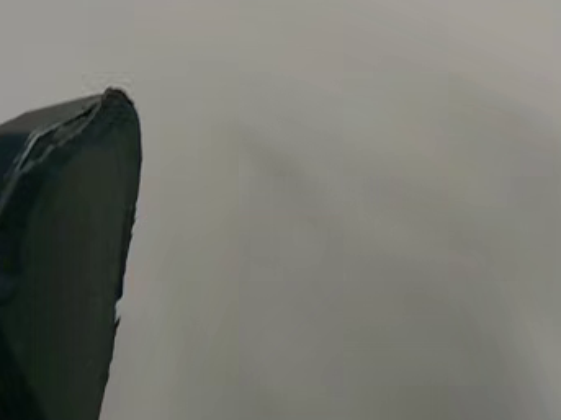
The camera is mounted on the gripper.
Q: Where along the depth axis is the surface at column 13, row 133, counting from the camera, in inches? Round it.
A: 3 in
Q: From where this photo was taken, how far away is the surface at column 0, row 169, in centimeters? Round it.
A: 7 cm
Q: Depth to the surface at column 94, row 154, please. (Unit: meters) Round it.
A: 0.08 m
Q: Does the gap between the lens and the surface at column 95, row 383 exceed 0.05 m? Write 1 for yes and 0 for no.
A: 1
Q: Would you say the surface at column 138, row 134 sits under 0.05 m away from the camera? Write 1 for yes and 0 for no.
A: 0
